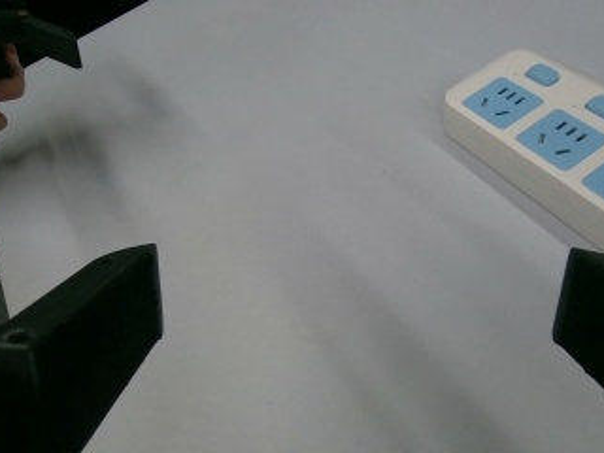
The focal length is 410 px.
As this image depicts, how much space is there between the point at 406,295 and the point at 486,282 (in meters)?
0.04

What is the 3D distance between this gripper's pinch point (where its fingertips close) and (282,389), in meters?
0.13

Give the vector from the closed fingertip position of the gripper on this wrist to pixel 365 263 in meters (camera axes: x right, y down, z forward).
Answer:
(0.025, 0.015, 0.128)

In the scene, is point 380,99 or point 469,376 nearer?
point 469,376

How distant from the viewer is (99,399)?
0.234ft

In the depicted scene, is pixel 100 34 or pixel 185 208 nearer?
pixel 185 208

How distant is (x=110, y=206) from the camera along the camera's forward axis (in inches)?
12.79

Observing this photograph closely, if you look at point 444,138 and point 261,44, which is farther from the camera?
point 261,44

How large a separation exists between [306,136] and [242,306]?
0.451 ft

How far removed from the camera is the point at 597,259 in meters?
0.08

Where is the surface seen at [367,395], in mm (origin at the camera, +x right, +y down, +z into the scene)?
(32, 83, 201)

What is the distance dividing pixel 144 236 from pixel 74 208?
8.2 centimetres

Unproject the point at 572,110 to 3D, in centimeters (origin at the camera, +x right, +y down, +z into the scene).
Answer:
(15.3, -6.6, 22.6)

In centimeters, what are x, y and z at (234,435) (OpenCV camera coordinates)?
(-3.4, 10.6, 20.8)

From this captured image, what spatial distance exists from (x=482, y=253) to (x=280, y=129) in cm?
17.7

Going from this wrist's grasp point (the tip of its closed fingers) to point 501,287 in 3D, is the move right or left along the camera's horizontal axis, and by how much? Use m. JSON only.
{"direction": "right", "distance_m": 0.092}

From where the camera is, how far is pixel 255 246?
268 millimetres

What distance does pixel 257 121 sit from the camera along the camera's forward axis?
13.12 inches

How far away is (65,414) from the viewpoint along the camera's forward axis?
63mm

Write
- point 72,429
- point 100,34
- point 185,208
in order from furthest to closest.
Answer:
point 100,34, point 185,208, point 72,429

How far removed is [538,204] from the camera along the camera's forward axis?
0.23 m

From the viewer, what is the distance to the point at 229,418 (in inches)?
8.42

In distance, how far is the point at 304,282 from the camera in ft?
0.80

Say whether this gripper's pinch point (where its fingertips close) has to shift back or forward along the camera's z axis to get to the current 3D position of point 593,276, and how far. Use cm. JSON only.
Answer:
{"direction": "back", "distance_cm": 3.2}

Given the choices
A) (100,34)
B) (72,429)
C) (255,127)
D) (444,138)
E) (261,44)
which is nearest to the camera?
(72,429)

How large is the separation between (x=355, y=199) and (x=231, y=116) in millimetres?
144

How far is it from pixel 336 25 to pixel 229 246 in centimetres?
23.9
